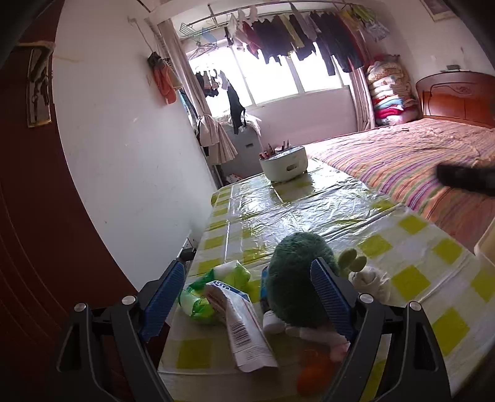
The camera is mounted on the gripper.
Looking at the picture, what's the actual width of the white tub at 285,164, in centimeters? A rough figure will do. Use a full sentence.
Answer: A gripper closing on the white tub at 285,164 needs an opening of about 12 cm.
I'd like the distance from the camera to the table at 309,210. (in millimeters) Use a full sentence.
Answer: The distance between the lens and the table at 309,210 is 509 mm.
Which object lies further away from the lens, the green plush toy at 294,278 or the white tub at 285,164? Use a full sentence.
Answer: Ranking the green plush toy at 294,278 and the white tub at 285,164 by depth, the farther comes out as the white tub.
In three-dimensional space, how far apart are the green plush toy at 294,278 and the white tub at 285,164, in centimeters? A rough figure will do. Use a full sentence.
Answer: The straight-line distance between the green plush toy at 294,278 and the white tub at 285,164 is 66 cm.
